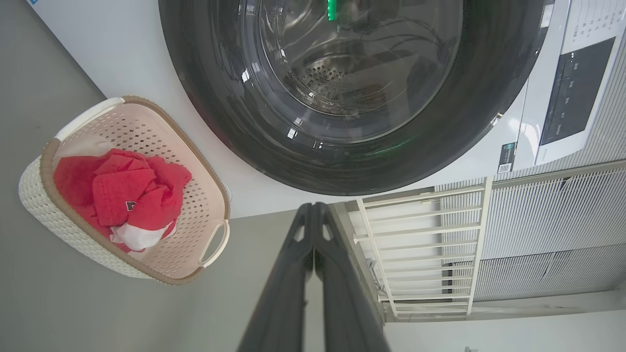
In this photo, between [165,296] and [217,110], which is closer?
[217,110]

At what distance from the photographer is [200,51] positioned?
13.14 inches

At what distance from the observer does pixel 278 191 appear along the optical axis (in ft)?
1.799

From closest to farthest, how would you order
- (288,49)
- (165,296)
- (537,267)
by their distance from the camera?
(288,49), (165,296), (537,267)

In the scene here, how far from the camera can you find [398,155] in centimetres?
40.9

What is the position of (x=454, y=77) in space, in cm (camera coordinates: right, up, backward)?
(20.8, 16.3, -34.0)

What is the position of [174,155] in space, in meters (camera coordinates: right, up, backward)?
(-0.278, 0.068, -0.482)

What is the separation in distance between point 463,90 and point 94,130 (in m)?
0.596

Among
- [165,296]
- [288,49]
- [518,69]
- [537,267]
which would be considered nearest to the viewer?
[518,69]

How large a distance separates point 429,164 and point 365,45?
21.9 cm

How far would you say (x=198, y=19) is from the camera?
0.308 m

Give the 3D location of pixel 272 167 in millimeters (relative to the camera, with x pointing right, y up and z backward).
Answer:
(-73, 39, -443)

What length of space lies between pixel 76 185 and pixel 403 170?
0.507 metres

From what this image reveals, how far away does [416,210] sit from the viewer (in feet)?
5.810

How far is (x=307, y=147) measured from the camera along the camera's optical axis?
1.430 feet

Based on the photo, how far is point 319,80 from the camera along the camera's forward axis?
419 millimetres

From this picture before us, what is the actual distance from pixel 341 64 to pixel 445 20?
0.518 feet

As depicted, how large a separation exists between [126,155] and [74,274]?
0.213 m

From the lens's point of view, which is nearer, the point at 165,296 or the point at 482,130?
the point at 482,130

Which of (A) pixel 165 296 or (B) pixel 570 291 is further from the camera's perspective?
(B) pixel 570 291

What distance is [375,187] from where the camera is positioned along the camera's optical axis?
1.451ft

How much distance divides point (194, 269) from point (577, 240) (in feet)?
8.151

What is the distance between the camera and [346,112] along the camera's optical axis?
437 mm
